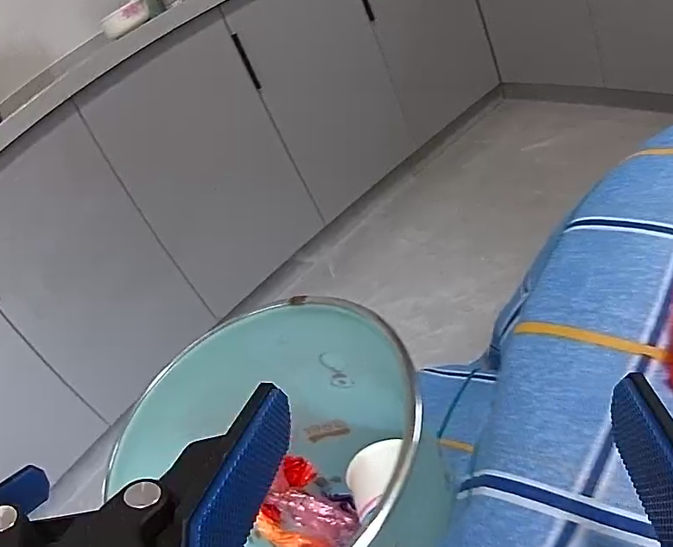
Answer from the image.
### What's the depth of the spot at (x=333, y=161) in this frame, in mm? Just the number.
1424

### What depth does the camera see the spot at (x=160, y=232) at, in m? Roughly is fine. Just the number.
1.18

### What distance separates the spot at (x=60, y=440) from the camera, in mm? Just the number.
1139

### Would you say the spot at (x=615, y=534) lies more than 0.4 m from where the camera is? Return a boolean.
false

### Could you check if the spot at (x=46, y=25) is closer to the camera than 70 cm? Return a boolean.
false

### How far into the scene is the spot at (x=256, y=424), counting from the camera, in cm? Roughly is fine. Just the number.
10

